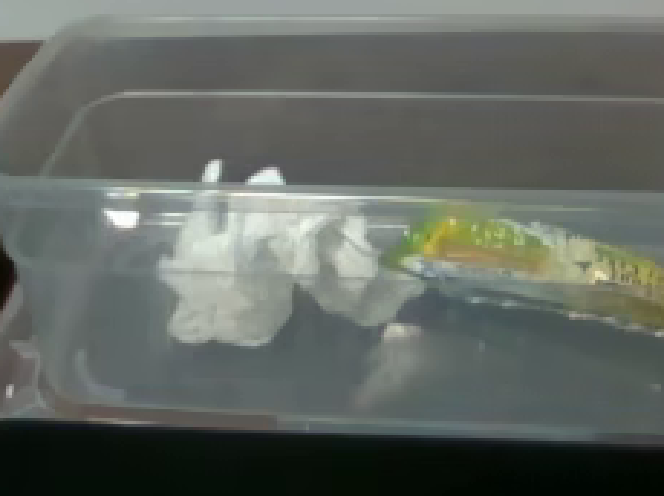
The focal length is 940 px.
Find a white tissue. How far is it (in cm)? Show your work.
Position in the image: (243, 255)
Edge pixels: (159, 266), (419, 280)
Size in pixels = √((419 - 159)² + (280 - 266)²) = 260 px
Real size ≈ 8.0 cm
Distance = focal length · real size / size in pixels = 940 · 8.0 / 260 = 28.9 cm
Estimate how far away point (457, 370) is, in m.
0.305
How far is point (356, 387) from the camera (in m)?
0.312
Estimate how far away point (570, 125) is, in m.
0.380
